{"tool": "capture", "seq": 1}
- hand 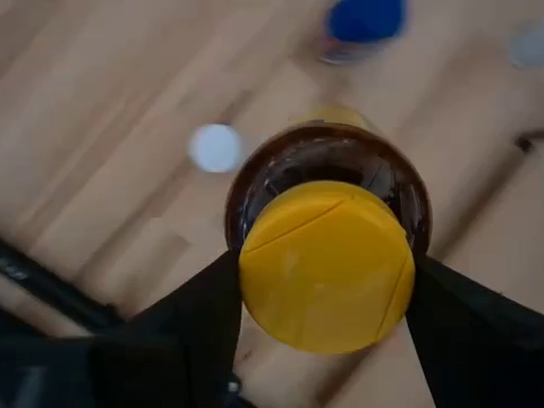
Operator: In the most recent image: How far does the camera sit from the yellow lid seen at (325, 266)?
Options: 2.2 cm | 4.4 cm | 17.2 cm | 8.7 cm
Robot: 8.7 cm
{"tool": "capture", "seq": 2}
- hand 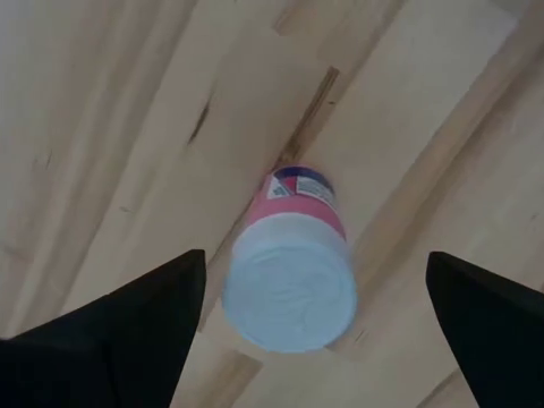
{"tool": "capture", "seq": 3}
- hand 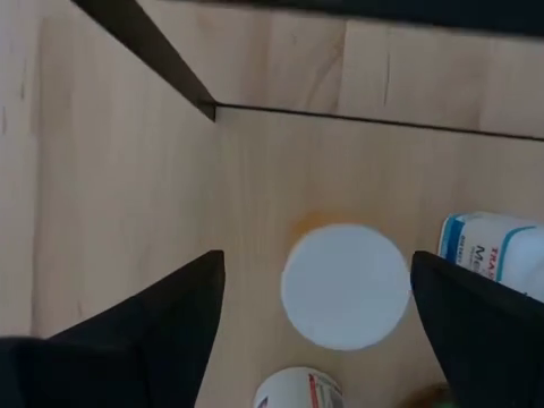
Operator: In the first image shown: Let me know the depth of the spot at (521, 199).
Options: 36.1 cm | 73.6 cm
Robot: 36.1 cm
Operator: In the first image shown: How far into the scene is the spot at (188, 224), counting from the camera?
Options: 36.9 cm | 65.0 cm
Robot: 36.9 cm
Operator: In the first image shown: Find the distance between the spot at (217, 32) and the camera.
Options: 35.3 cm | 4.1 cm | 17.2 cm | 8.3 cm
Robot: 35.3 cm
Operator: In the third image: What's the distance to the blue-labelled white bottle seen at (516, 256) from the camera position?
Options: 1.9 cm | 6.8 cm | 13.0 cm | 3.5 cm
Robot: 13.0 cm
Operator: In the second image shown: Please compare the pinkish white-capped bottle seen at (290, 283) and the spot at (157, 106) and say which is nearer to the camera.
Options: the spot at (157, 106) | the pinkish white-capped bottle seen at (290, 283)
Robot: the pinkish white-capped bottle seen at (290, 283)
